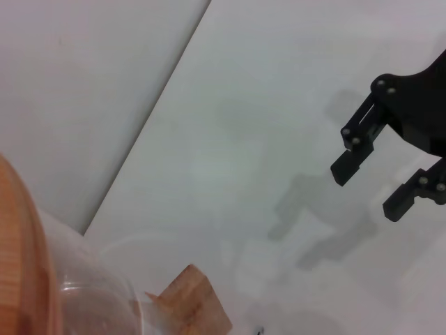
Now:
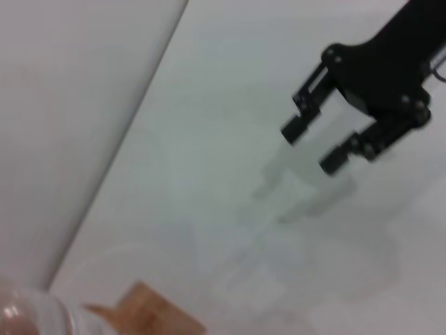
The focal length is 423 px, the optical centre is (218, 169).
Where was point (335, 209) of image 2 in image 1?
[363, 212]
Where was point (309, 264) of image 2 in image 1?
[338, 265]
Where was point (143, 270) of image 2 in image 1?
[164, 263]
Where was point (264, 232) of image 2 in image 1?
[291, 231]
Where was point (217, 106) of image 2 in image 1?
[239, 105]
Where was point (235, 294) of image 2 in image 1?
[262, 291]
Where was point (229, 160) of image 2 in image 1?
[253, 158]
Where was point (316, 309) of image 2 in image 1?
[346, 309]
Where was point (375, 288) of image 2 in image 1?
[406, 291]
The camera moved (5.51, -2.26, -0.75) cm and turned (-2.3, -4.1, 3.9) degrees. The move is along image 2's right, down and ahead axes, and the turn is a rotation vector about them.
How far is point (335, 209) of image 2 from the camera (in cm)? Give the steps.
Same point in image 1: (363, 212)
Lens distortion: small
With the camera's turn undone = (363, 212) rotated by (2.3, 4.1, -3.9) degrees = (399, 185)
Shift in x = 399 − 335 = 64 px
Pixels from centre = 399 − 218 = 181 px
Depth = (focal length × move right − pixels from centre × move ahead) ÷ shift = (423 × 5.51 − 181 × (-0.75)) ÷ 64 = (2330.73 − (-135.75)) ÷ 64 = 2466.48 ÷ 64 = 38.5 cm
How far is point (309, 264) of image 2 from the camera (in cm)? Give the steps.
Same point in image 1: (338, 265)
Lens distortion: small
With the camera's turn undone = (338, 265) rotated by (2.3, 4.1, -3.9) degrees = (376, 240)
Shift in x = 376 − 309 = 67 px
Pixels from centre = 376 − 218 = 158 px
Depth = (focal length × move right − pixels from centre × move ahead) ÷ shift = (423 × 5.51 − 158 × (-0.75)) ÷ 67 = (2330.73 − (-118.5)) ÷ 67 = 2449.23 ÷ 67 = 36.6 cm
